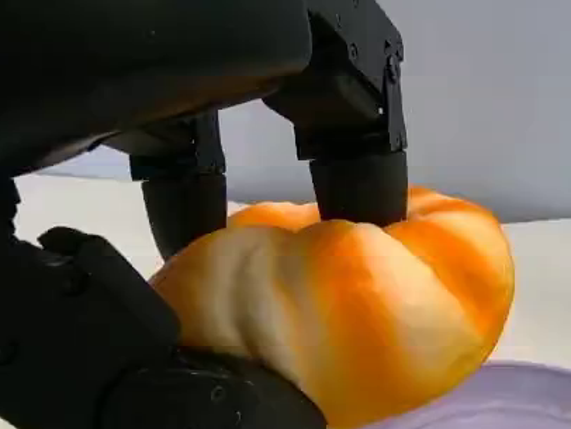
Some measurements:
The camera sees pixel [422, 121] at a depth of 18.3 inches.
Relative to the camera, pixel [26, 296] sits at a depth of 3.2 inches.
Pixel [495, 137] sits 18.3 inches from the camera.
